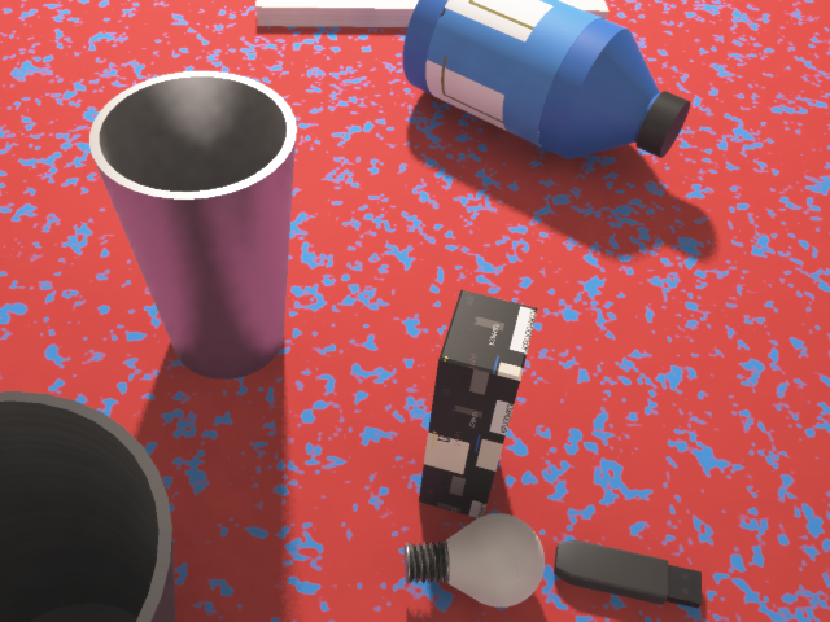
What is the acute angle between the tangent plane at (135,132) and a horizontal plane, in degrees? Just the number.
85

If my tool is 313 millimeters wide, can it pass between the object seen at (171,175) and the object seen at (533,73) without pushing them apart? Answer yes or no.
no

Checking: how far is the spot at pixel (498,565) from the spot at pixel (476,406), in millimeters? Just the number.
55

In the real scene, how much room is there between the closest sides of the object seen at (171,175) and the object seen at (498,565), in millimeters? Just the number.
100

